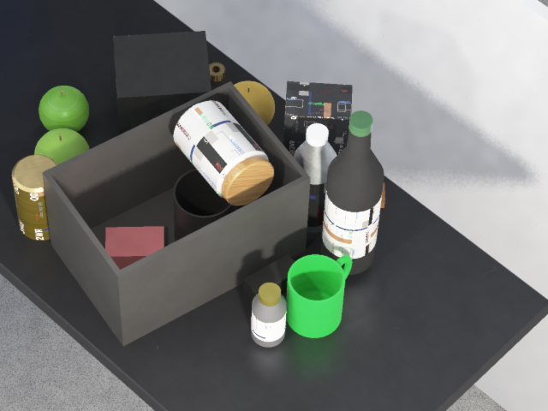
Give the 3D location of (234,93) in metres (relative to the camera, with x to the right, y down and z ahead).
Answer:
(-0.055, -0.155, 2.545)

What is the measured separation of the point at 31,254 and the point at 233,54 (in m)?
0.981

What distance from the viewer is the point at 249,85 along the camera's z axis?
2.684 metres

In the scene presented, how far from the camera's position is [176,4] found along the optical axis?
350.1 centimetres

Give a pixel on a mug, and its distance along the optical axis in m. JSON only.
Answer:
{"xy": [316, 294], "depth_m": 2.549}

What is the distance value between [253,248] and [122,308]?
0.210m

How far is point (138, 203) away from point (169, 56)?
22.8 centimetres

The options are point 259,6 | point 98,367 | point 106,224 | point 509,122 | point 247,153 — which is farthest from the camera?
point 98,367

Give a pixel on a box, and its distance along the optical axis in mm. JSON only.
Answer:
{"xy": [158, 74], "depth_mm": 2668}

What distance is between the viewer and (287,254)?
2547 mm

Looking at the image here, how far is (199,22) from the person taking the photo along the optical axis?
3.478 meters

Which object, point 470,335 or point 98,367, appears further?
point 98,367

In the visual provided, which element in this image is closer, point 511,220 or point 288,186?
point 288,186

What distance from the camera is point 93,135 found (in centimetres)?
271.1

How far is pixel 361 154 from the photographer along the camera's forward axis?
94.07 inches

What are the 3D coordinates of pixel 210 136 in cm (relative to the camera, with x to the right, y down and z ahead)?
(-8.6, -9.3, 246.4)

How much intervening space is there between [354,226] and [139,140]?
1.045 ft

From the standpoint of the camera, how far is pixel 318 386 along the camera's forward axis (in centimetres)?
246.7

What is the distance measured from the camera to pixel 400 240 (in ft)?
8.573
